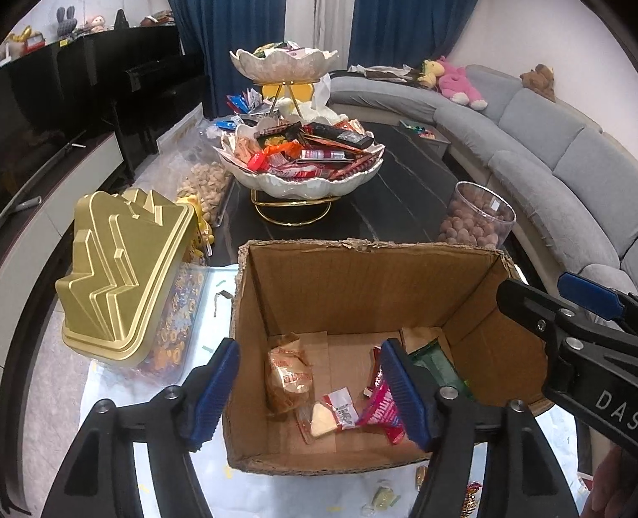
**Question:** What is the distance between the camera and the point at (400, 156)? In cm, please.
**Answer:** Approximately 66.6 centimetres

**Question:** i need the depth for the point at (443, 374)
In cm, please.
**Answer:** Approximately 23.7 centimetres

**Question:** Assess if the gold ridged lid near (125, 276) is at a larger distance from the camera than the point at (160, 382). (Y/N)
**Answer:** N

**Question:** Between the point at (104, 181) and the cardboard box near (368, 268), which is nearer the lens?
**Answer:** The cardboard box near (368, 268)

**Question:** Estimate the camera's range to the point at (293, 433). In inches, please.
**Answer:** Approximately 8.3 inches

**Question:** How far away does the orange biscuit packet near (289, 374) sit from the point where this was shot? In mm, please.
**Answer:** Approximately 209 millimetres

